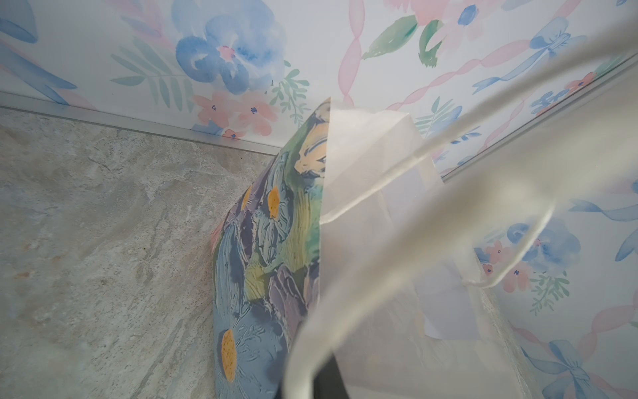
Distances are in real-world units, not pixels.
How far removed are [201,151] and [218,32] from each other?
170mm

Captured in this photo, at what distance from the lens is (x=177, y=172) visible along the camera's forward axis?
1.147ft

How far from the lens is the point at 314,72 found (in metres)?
0.378

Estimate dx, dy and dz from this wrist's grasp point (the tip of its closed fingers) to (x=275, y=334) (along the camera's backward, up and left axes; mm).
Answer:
(-28, -15, 20)

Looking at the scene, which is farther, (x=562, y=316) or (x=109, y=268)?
(x=562, y=316)

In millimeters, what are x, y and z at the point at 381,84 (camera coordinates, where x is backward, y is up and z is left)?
(-429, 216, -130)

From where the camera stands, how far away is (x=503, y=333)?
2.058ft

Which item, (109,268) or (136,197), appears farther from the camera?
(136,197)

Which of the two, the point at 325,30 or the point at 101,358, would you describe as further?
the point at 325,30

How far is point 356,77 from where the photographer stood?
0.403 metres

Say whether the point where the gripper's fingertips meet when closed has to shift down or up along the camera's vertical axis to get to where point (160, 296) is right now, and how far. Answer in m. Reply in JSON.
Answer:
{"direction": "down", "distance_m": 0.054}

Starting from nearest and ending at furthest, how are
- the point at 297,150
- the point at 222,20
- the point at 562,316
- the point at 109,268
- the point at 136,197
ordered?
the point at 297,150
the point at 109,268
the point at 222,20
the point at 136,197
the point at 562,316

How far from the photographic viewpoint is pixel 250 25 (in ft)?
0.983

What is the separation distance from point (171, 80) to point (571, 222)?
0.959 meters

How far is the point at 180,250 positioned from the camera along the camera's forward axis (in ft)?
1.007

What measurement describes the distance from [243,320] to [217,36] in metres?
0.332

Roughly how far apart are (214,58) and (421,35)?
1.078 ft

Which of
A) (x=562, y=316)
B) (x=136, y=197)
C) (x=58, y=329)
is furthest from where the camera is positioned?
(x=562, y=316)

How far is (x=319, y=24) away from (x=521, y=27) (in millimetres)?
368

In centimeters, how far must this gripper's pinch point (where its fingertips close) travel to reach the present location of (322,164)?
7.3

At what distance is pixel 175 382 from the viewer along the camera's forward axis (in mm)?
249

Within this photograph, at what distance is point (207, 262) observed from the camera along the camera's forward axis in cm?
31.7

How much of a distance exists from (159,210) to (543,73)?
79.9 cm

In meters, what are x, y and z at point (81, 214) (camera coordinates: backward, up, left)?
(-0.271, -0.011, 0.282)

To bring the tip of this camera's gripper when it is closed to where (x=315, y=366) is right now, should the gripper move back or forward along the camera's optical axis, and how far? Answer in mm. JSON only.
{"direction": "back", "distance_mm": 26}

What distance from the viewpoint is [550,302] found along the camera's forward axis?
0.616 meters

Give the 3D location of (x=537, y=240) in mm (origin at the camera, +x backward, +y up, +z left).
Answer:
(-644, -94, -648)
